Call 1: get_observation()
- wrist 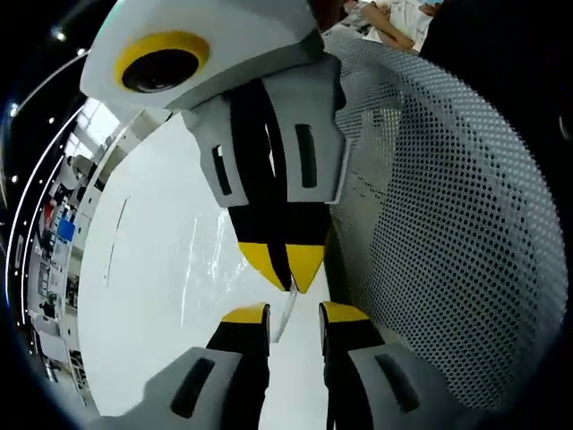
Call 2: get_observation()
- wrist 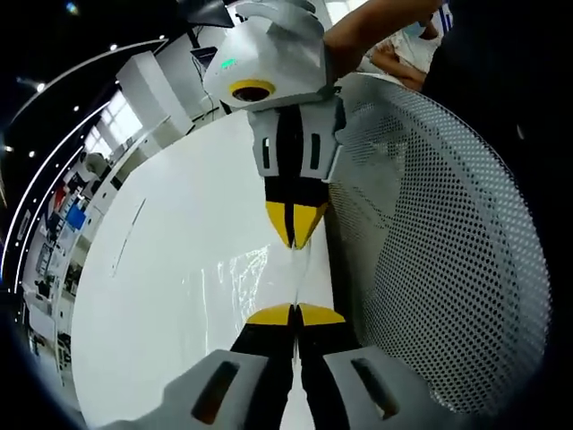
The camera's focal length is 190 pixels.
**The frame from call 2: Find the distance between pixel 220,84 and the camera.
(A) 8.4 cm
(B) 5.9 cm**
(A)

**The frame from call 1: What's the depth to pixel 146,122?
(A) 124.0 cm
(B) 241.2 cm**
(B)

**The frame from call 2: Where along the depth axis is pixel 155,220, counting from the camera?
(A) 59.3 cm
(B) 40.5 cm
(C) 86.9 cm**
(B)

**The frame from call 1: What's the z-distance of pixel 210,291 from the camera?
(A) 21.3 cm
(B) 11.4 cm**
(A)

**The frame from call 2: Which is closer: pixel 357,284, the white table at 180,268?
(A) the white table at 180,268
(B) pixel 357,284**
(B)

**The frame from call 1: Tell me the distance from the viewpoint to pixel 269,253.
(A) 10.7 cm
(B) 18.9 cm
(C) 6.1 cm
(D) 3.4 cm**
(A)

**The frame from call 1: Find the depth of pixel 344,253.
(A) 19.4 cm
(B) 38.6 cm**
(A)

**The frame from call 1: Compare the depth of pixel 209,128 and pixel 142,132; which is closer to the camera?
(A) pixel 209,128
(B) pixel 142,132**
(A)

